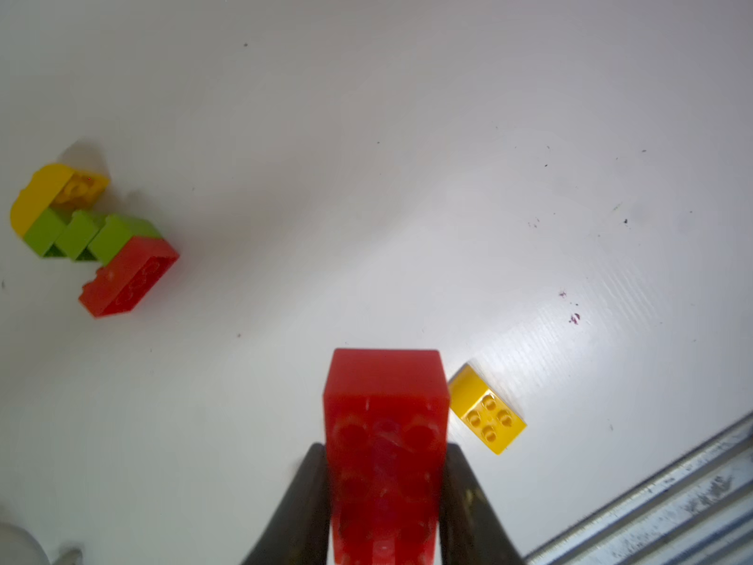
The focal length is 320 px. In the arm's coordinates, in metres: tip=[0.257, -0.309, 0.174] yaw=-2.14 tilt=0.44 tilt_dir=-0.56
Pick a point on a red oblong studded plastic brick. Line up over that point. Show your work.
Red oblong studded plastic brick: at (385, 392)
Spot straight below the gripper: (385, 460)
Error right in the image ≈ 0.000 m
Error up in the image ≈ 0.026 m
Image right, in the arm's axes = (cos(yaw), sin(yaw)) = (cos(-2.14), sin(-2.14)) = (-0.539, -0.842)
Image up, in the arm's axes = (-sin(yaw), cos(yaw)) = (0.842, -0.539)
Move = error right × image right + error up × image up = 0.000 × (-0.539, -0.842) + 0.026 × (0.842, -0.539) = (0.022, -0.014) m
Goal = tip + move = (0.257, -0.309) + (0.022, -0.014) = (0.279, -0.323) m
Distance to move = √(0.022² + (-0.014)²) = 0.026 m
Already lined up (within 0.02 m)? 0.026 ≥ 0.02, so no
